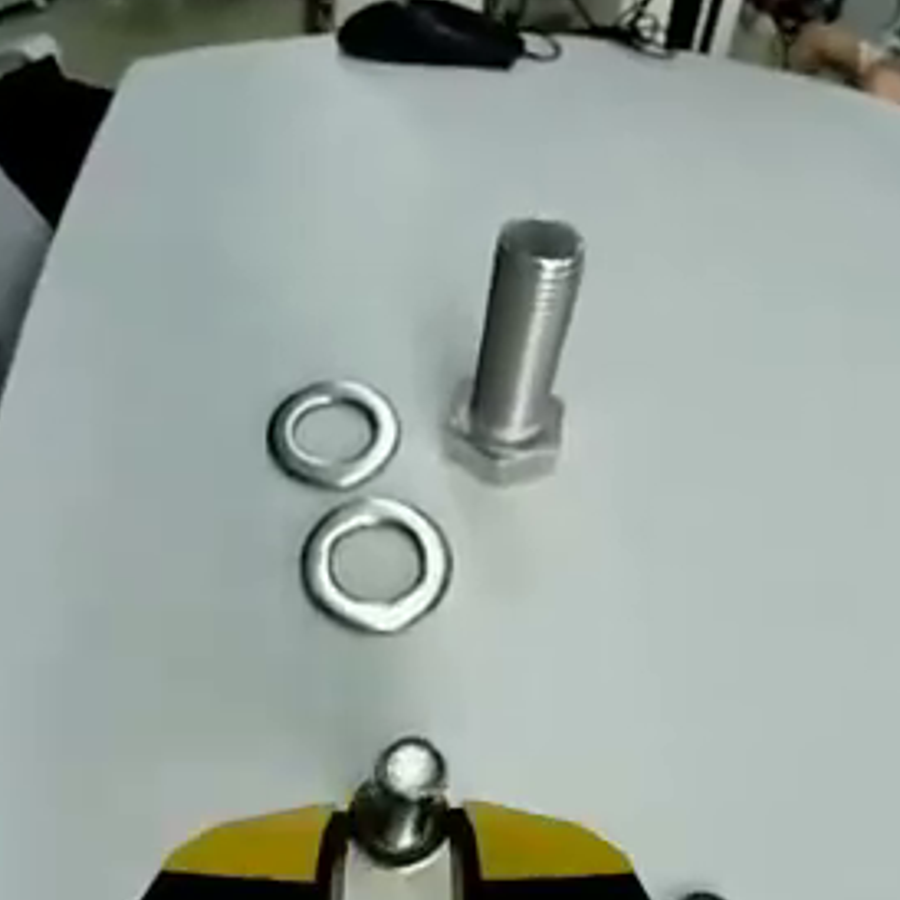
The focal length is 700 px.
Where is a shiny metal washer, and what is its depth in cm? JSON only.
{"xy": [330, 474], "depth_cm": 18.0}
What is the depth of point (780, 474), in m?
0.184
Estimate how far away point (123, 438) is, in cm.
19.0
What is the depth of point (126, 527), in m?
0.174
